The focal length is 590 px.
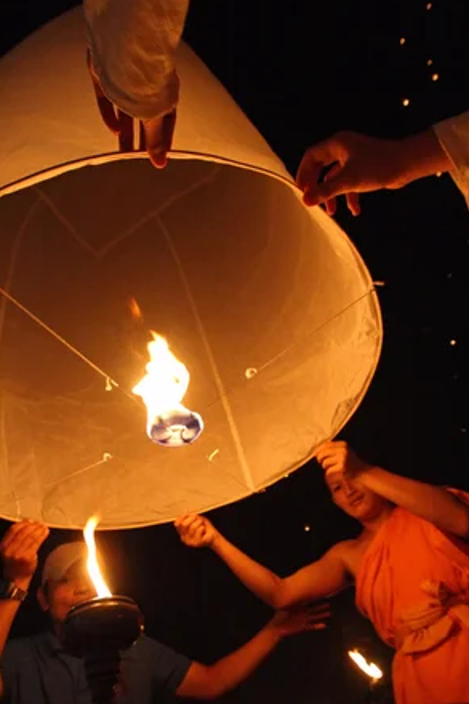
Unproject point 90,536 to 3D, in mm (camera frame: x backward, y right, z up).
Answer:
(-1349, -332, -427)

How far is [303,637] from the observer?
24.6ft

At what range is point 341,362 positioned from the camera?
5.33 ft

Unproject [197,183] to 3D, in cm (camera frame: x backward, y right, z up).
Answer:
(-194, -12, 53)

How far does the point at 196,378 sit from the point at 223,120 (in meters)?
0.86

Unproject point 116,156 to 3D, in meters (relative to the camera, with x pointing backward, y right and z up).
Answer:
(-1.04, -0.20, 0.33)

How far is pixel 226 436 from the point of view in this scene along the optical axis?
1.80 metres

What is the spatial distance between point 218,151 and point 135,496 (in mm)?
1012

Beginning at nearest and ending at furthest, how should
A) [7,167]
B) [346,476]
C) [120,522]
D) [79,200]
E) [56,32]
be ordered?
[7,167] → [56,32] → [120,522] → [79,200] → [346,476]

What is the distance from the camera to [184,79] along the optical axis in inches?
50.5

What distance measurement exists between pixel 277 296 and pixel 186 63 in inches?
26.9

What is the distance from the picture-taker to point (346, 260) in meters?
1.44

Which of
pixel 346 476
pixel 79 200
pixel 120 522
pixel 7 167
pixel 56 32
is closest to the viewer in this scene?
pixel 7 167

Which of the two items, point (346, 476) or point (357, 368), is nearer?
point (357, 368)

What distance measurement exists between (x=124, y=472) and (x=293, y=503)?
12.0ft

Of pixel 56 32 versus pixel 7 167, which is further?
pixel 56 32

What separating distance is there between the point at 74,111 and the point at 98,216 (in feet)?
2.73

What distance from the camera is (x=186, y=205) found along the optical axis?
6.43 ft

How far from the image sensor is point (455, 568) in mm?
2393

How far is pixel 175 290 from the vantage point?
1.94m

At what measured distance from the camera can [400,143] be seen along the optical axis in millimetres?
1251

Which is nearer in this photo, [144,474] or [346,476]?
[144,474]

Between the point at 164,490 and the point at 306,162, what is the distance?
98 cm
